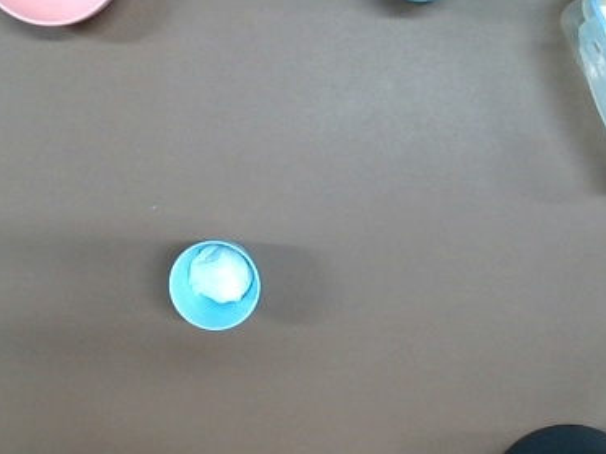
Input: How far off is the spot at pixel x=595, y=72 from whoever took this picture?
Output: 557 millimetres
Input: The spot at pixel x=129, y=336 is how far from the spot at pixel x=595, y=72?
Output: 485 millimetres
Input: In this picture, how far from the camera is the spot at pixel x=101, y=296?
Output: 606 millimetres
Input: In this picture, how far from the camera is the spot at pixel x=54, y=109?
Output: 582 millimetres
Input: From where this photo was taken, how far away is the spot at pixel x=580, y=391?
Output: 627 millimetres
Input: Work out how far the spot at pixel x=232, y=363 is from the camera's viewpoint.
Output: 617 millimetres
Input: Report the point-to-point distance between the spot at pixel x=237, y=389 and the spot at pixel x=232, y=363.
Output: 28 millimetres
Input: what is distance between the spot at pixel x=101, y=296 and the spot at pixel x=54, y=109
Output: 181 millimetres
